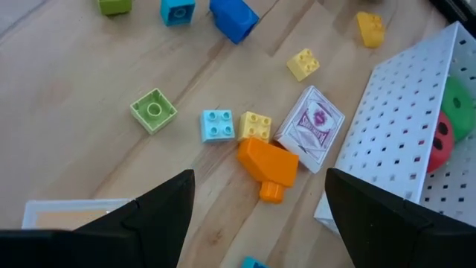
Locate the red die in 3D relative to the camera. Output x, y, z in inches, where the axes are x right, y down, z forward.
(9.8, 0.2, 11.4)

